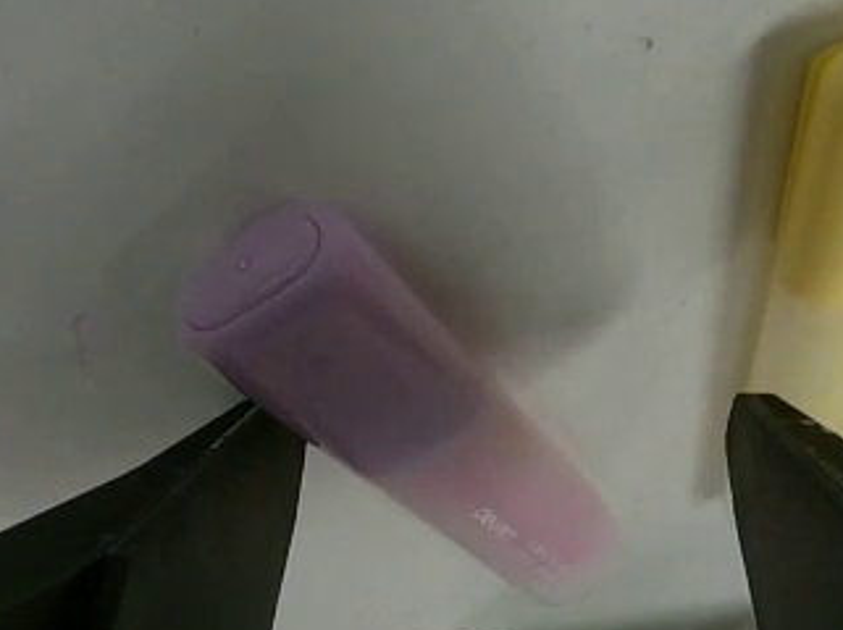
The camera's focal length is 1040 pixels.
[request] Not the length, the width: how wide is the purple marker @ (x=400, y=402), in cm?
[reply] 2.1 cm
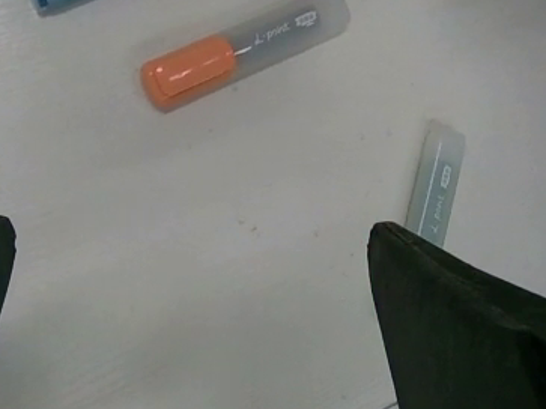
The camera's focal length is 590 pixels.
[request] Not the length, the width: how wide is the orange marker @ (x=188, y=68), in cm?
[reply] 2.5 cm
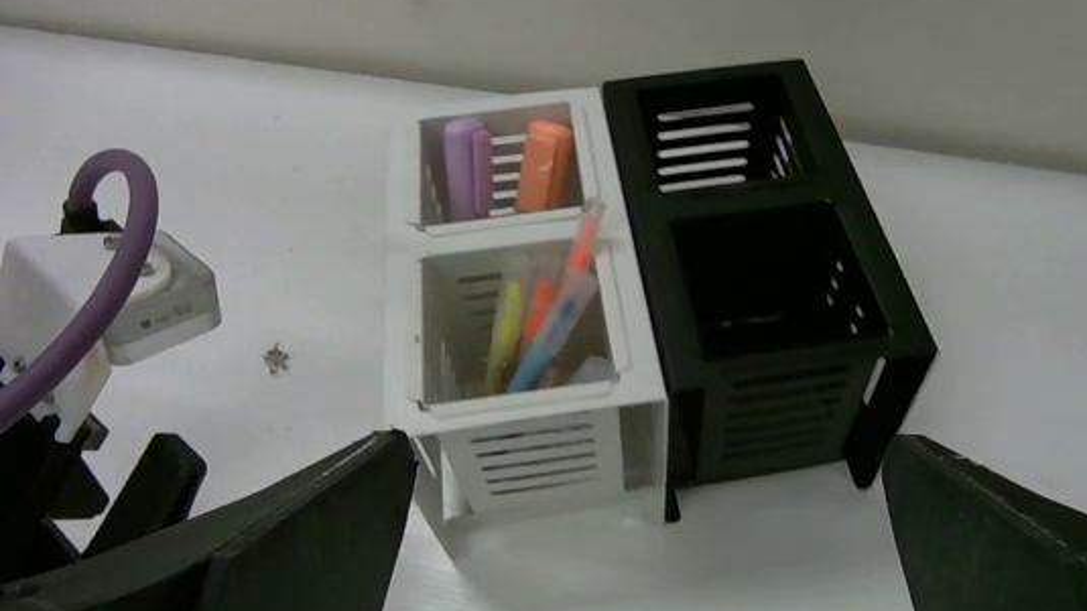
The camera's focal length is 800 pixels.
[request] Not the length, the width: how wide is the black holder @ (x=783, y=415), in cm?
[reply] 10.6 cm
